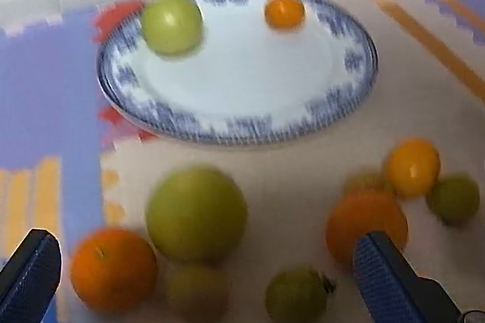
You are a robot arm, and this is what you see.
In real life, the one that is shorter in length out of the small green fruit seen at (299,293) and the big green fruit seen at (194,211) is the small green fruit.
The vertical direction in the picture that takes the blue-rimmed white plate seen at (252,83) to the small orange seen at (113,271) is down.
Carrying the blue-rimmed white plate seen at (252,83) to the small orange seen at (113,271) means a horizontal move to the left in the frame.
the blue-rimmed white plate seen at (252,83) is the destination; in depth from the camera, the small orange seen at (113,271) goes farther
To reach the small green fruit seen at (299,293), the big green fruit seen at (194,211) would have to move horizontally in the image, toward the right.
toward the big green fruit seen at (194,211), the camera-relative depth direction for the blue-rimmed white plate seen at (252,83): closer
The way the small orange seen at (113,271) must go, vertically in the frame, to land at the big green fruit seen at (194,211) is up.
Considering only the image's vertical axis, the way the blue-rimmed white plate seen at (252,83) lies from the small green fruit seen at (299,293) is up.
